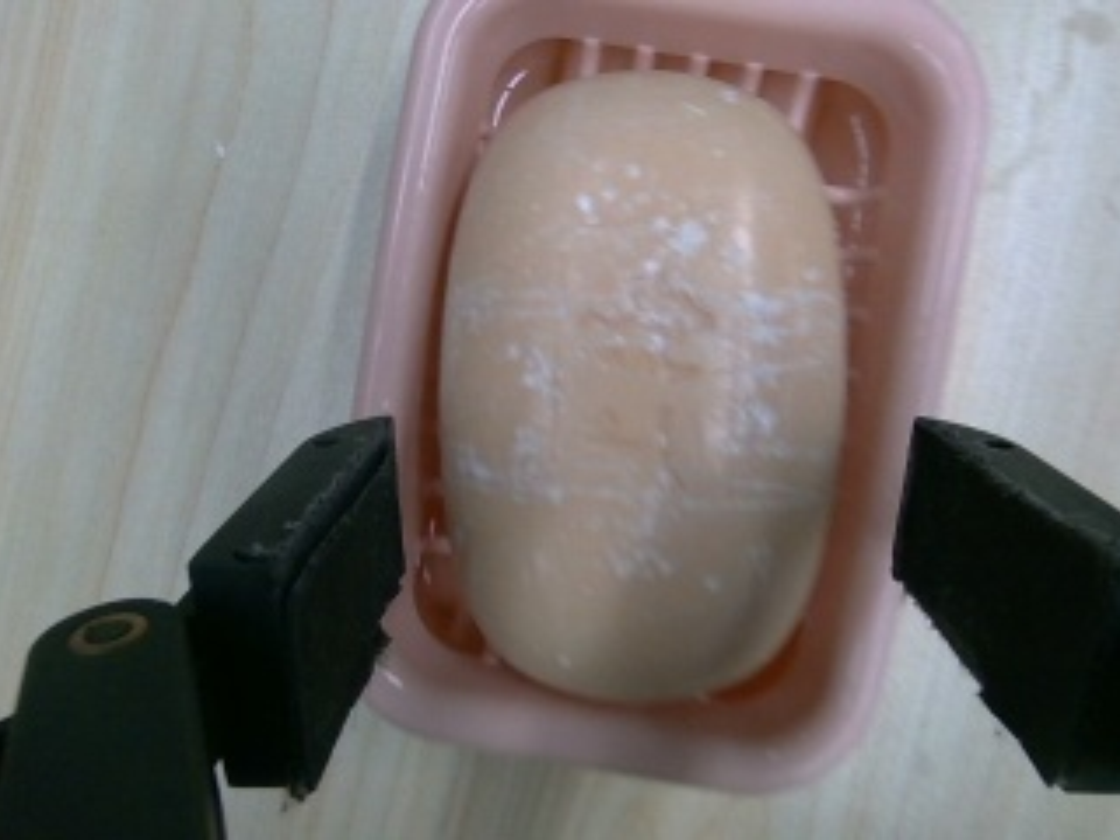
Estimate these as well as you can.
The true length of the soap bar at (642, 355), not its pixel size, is 3in.
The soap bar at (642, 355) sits 4in from the camera.
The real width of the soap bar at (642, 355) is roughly 2in.
